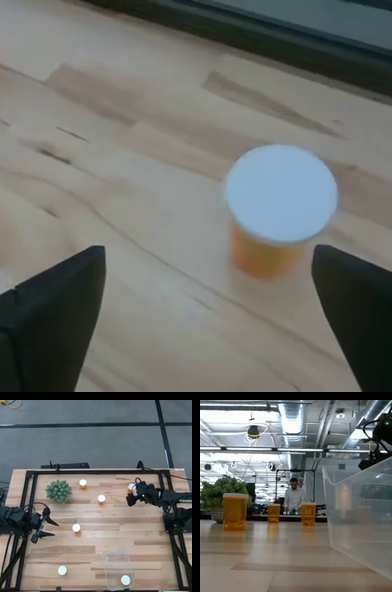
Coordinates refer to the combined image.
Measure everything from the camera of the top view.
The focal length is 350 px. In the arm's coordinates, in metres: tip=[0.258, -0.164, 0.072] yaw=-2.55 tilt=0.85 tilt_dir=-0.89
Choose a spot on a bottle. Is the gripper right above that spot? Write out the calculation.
Bottle: pixel (279, 222)
Going straight down, the gripper lands at: (213, 311)
Error right in the image ~ 0.027 m
Error up in the image ~ 0.022 m
Image right, in the arm's axes = (cos(yaw), sin(yaw)) = (cos(-2.55), sin(-2.55)) = (-0.830, -0.558)
Image up, in the arm's axes = (-sin(yaw), cos(yaw)) = (0.558, -0.830)
Move = error right * image right + error up * image up = 0.027 * (-0.830, -0.558) + 0.022 * (0.558, -0.830) = (-0.010, -0.033) m
Goal = tip + move = (0.258, -0.164) + (-0.010, -0.033) = (0.248, -0.197) m
Distance to move = sqrt((-0.010)**2 + (-0.033)**2) = 0.034 m
Lined up (within 0.02 m)? 0.034 >= 0.02, so no
